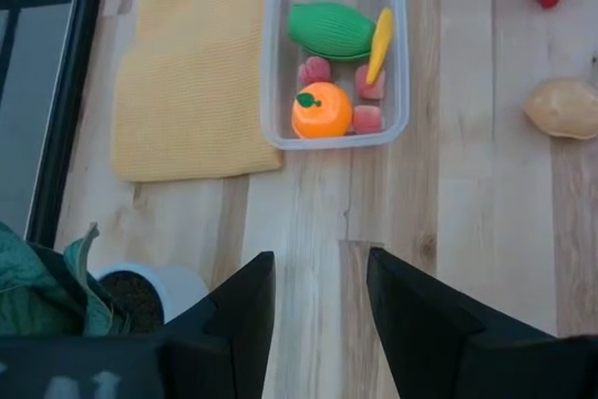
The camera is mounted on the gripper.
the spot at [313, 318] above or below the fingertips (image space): below
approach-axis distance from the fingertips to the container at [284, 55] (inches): 10.8
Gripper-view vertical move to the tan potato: up
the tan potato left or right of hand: right
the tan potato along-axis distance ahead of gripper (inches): 7.1
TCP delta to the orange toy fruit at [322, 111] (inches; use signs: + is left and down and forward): (-0.8, -1.0, 8.3)
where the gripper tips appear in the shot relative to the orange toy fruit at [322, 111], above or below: below
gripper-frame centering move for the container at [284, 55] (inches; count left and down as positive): (0.5, -2.8)
